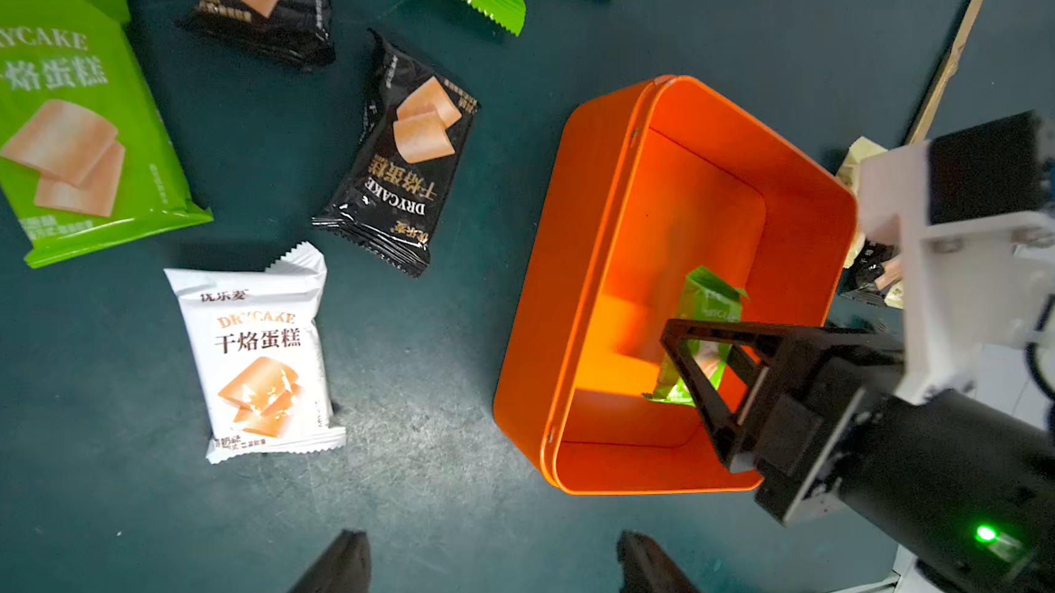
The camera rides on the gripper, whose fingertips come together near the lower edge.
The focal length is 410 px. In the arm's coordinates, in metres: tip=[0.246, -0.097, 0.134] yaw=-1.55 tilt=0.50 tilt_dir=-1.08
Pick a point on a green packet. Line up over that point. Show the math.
Green packet: at (25, 35)
Going straight down, the gripper lands at: (386, 380)
Offset right in the picture ≈ -0.099 m
Offset up in the picture ≈ 0.121 m
Picture right, in the arm's axes = (cos(yaw), sin(yaw)) = (cos(-1.55), sin(-1.55)) = (0.021, -1.000)
Picture up, in the arm's axes = (-sin(yaw), cos(yaw)) = (1.000, 0.021)
Move = offset right × picture right + offset up × picture up = -0.099 × (0.021, -1.000) + 0.121 × (1.000, 0.021) = (0.119, 0.102) m
Goal = tip + move = (0.246, -0.097) + (0.119, 0.102) = (0.365, 0.005) m
Distance to move = √(0.119² + 0.102²) = 0.157 m
Lined up to begin with (within 0.02 m)? 0.157 ≥ 0.02, so no
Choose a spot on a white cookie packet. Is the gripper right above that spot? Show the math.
White cookie packet: at (250, 313)
Going straight down, the gripper lands at: (386, 380)
Offset right in the picture ≈ -0.052 m
Offset up in the picture ≈ 0.039 m
Picture right, in the arm's axes = (cos(yaw), sin(yaw)) = (cos(-1.55), sin(-1.55)) = (0.021, -1.000)
Picture up, in the arm's axes = (-sin(yaw), cos(yaw)) = (1.000, 0.021)
Move = offset right × picture right + offset up × picture up = -0.052 × (0.021, -1.000) + 0.039 × (1.000, 0.021) = (0.038, 0.053) m
Goal = tip + move = (0.246, -0.097) + (0.038, 0.053) = (0.284, -0.044) m
Distance to move = √(0.038² + 0.053²) = 0.065 m
Lined up (within 0.02 m)? 0.065 ≥ 0.02, so no
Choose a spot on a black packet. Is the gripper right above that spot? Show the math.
Black packet: at (384, 206)
Going straight down, the gripper lands at: (386, 380)
Offset right in the picture ≈ 0.001 m
Offset up in the picture ≈ 0.077 m
Picture right, in the arm's axes = (cos(yaw), sin(yaw)) = (cos(-1.55), sin(-1.55)) = (0.021, -1.000)
Picture up, in the arm's axes = (-sin(yaw), cos(yaw)) = (1.000, 0.021)
Move = offset right × picture right + offset up × picture up = 0.001 × (0.021, -1.000) + 0.077 × (1.000, 0.021) = (0.077, 0.001) m
Goal = tip + move = (0.246, -0.097) + (0.077, 0.001) = (0.323, -0.096) m
Distance to move = √(0.077² + 0.001²) = 0.077 m
Lined up (within 0.02 m)? 0.077 ≥ 0.02, so no
